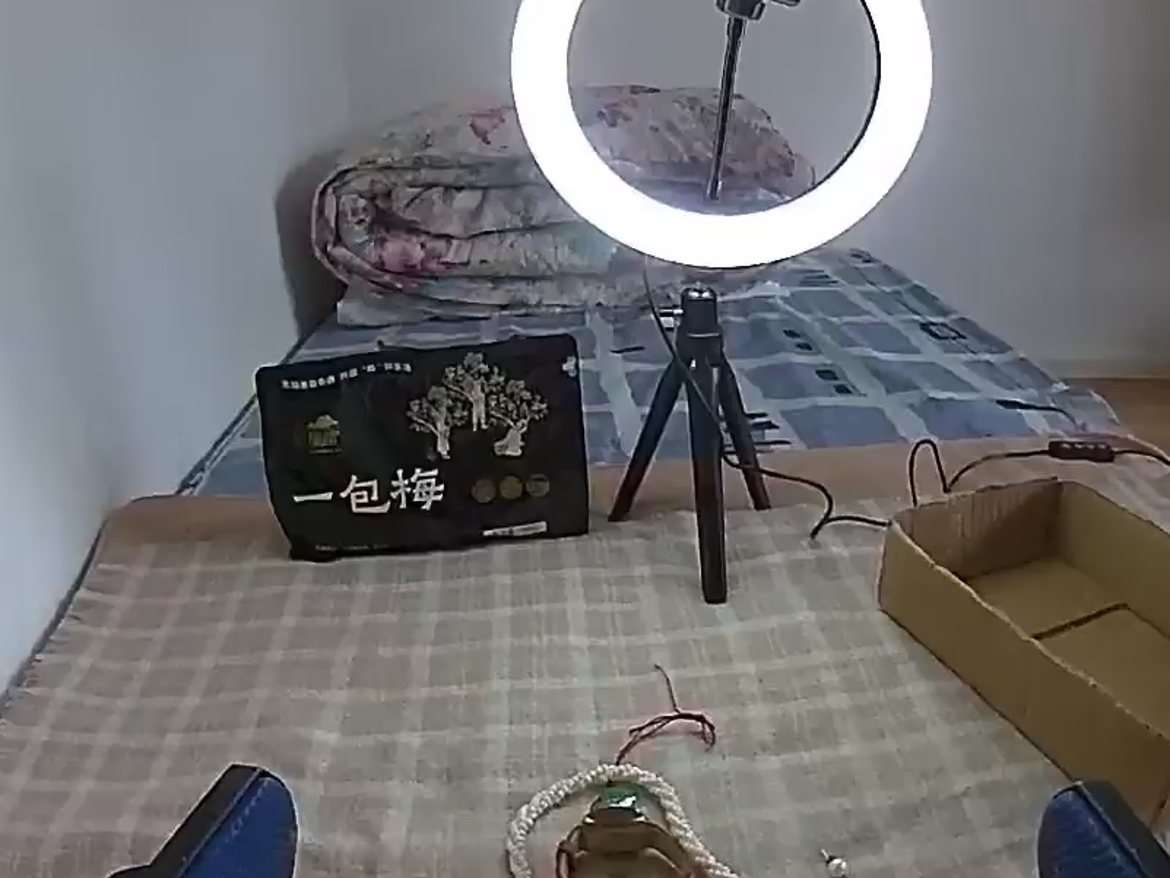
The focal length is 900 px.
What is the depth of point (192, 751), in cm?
44.4
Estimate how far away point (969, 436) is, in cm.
86.8
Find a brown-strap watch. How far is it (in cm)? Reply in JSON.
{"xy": [620, 871], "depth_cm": 38.9}
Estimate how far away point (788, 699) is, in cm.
49.9
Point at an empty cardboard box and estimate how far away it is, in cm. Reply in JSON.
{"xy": [1094, 612], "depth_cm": 55.2}
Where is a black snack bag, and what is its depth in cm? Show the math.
Pixel: (430, 466)
Edges: (264, 464), (583, 431)
Size in the image = sqrt((583 - 264)**2 + (464 - 431)**2) = 321 px
Real size ~ 23.5 cm
Depth = focal length * real size / size in the image = 900 * 23.5 / 321 = 65.9 cm
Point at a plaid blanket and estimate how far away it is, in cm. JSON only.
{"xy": [393, 656], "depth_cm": 53.4}
